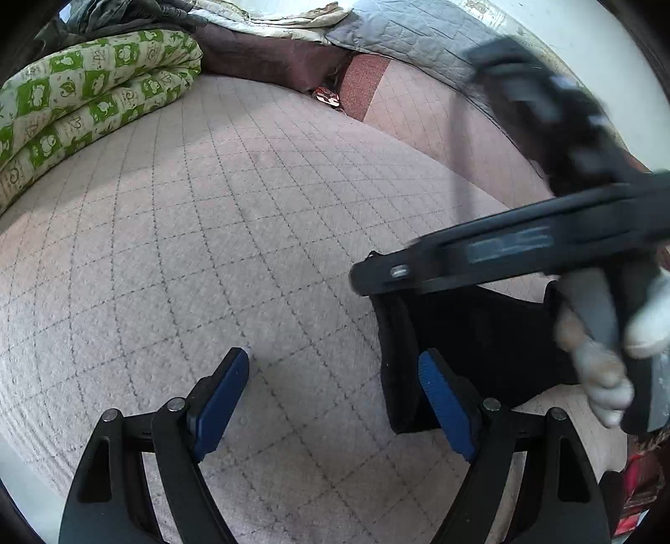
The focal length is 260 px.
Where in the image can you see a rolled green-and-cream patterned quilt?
(84, 96)

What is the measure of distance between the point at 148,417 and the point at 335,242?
6.87 inches

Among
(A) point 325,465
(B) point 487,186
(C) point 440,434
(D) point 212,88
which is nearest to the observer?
(A) point 325,465

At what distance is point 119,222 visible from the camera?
0.445 ft

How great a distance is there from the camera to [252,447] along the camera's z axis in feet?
0.31

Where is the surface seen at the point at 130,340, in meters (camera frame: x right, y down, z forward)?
(-0.107, 0.032, 0.101)

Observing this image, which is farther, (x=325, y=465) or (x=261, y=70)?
(x=261, y=70)

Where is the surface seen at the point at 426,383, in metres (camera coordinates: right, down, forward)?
(0.040, 0.045, 0.099)

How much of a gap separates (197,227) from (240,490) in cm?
16.4

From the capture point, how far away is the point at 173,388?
0.322 ft

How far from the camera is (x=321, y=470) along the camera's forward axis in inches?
3.88

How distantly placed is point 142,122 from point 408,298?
0.39 metres

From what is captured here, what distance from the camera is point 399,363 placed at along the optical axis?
0.474 feet

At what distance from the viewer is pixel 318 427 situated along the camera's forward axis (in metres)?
0.11

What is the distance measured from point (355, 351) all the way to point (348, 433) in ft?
0.16

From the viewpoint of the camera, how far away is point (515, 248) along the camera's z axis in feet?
0.22

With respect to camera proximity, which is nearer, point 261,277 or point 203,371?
point 203,371

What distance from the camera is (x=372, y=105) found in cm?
49.1
